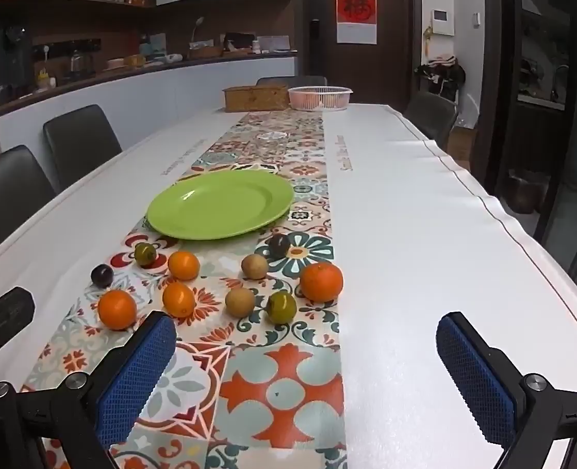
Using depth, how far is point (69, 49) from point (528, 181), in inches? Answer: It comes to 124.7 in.
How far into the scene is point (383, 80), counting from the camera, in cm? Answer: 237.8 cm from the camera.
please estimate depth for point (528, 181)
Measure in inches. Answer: It's 68.7 in away.
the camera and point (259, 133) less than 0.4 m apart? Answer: Nope.
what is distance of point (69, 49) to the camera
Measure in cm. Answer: 136.1 cm, roughly.
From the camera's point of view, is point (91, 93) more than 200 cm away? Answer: Nope.
